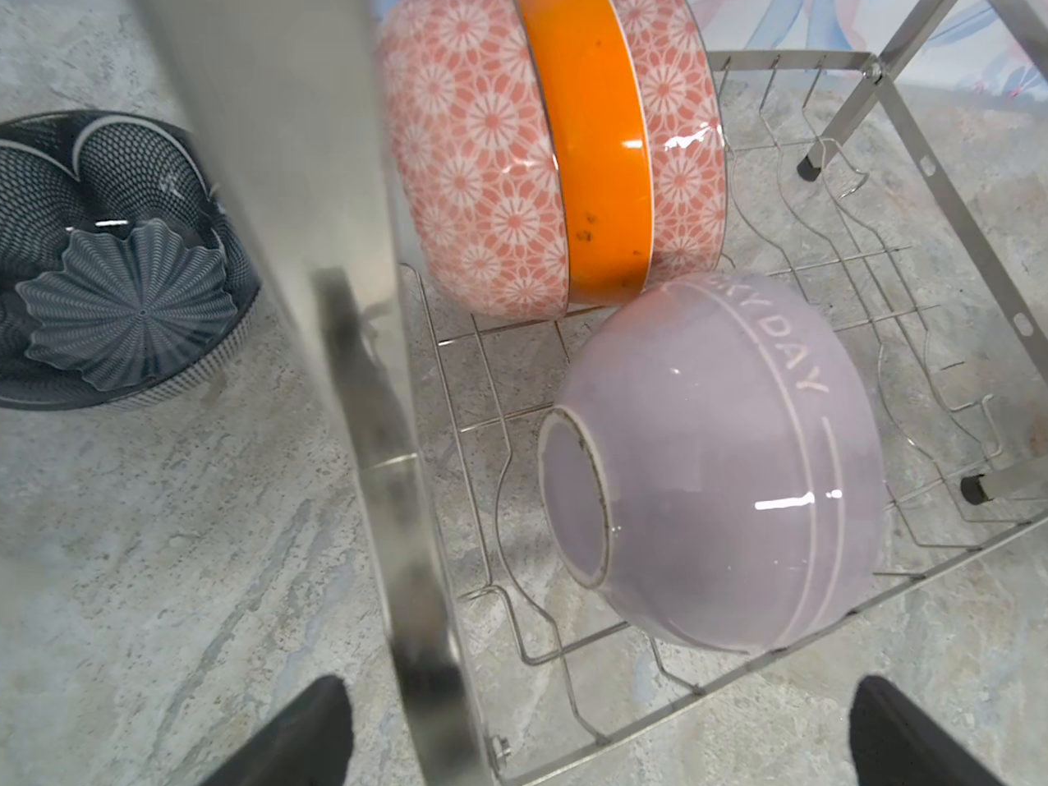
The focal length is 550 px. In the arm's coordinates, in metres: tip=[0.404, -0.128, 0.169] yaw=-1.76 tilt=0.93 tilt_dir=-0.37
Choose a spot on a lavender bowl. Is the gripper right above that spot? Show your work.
Lavender bowl: at (718, 461)
Spot straight below the gripper: (512, 686)
Offset right in the image ≈ 0.033 m
Offset up in the image ≈ 0.048 m
Image right, in the arm's axes = (cos(yaw), sin(yaw)) = (cos(-1.76), sin(-1.76)) = (-0.188, -0.982)
Image up, in the arm's axes = (-sin(yaw), cos(yaw)) = (0.982, -0.188)
Move = offset right * image right + offset up * image up = 0.033 * (-0.188, -0.982) + 0.048 * (0.982, -0.188) = (0.041, -0.041) m
Goal = tip + move = (0.404, -0.128) + (0.041, -0.041) = (0.445, -0.169) m
Length of the move = sqrt(0.041^2 + (-0.041)^2) = 0.058 m
Lined up (within 0.02 m)? 0.058 >= 0.02, so no
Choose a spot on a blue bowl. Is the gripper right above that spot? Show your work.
Blue bowl: at (52, 259)
Spot straight below the gripper: (512, 686)
Offset right in the image ≈ -0.198 m
Offset up in the image ≈ 0.147 m
Image right, in the arm's axes = (cos(yaw), sin(yaw)) = (cos(-1.76), sin(-1.76)) = (-0.188, -0.982)
Image up, in the arm's axes = (-sin(yaw), cos(yaw)) = (0.982, -0.188)
Move = offset right * image right + offset up * image up = -0.198 * (-0.188, -0.982) + 0.147 * (0.982, -0.188) = (0.182, 0.167) m
Goal = tip + move = (0.404, -0.128) + (0.182, 0.167) = (0.586, 0.039) m
Length of the move = sqrt(0.182^2 + 0.167^2) = 0.247 m
Lined up (within 0.02 m)? 0.247 >= 0.02, so no
